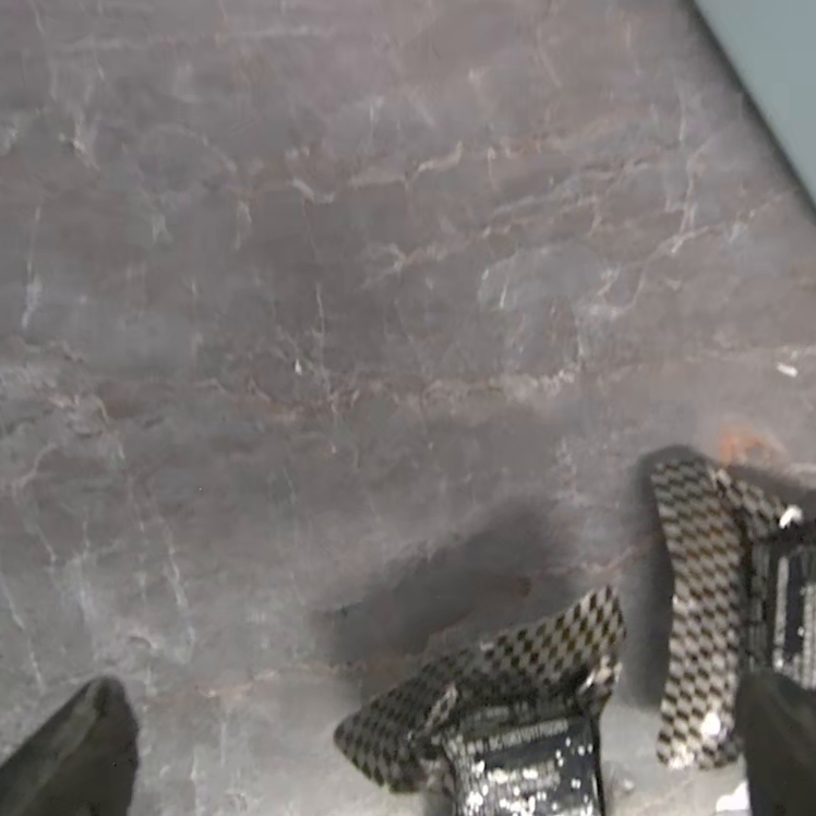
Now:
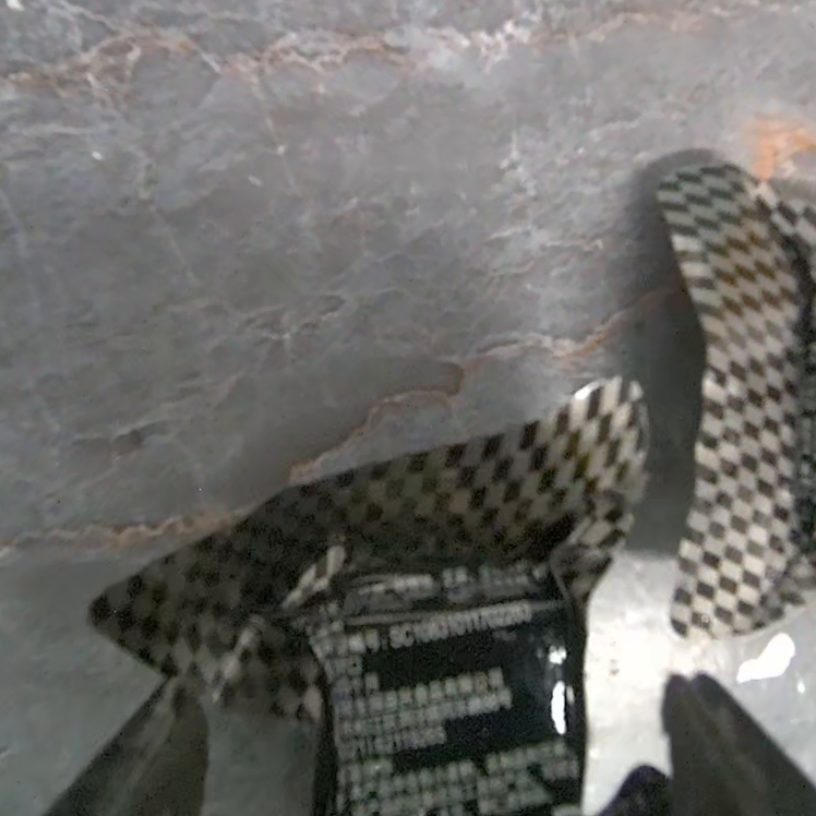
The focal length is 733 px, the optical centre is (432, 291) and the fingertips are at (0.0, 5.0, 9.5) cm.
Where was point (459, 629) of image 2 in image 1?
[527, 737]
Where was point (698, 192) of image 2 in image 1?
[676, 477]
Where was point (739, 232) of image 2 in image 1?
[700, 505]
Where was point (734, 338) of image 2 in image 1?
[693, 574]
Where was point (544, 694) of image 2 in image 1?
[578, 776]
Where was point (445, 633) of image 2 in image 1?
[520, 740]
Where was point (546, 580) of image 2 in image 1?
[574, 706]
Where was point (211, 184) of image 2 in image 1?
[391, 466]
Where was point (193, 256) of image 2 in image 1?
[380, 507]
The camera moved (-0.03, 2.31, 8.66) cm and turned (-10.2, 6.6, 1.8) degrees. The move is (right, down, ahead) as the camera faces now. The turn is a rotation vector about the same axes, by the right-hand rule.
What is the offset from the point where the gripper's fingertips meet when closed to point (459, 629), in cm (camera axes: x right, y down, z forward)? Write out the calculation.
Match in image 1: (527, 737)
Lens distortion: small, but non-square pixels can throw off triangulation
Depth ~ 9.3 cm
Right of the camera ~ 0.3 cm
Down from the camera ~ 4.0 cm
From the fingertips = (right, down, depth) - fingertips = (0.3, 4.0, 9.3) - (0.0, 5.0, 9.5) = (0.3, -1.0, -0.2) cm
Between the fingers? maybe
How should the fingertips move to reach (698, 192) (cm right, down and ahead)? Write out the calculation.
Match in image 1: (676, 477)
Lens distortion: small, but non-square pixels can throw off triangulation
Depth ~ 11.5 cm
Right of the camera = (x - centre x) * depth / focal length = (698 - 432) * 11.5 / 733 = 4.2 cm
Down from the camera = (y - centre y) * depth / focal length = (192 - 291) * 11.5 / 733 = -1.6 cm
From the fingertips = (right, down, depth) - fingertips = (4.2, -1.6, 11.5) - (0.0, 5.0, 9.5) = (4.2, -6.6, 2.0) cm
Between the fingers? no
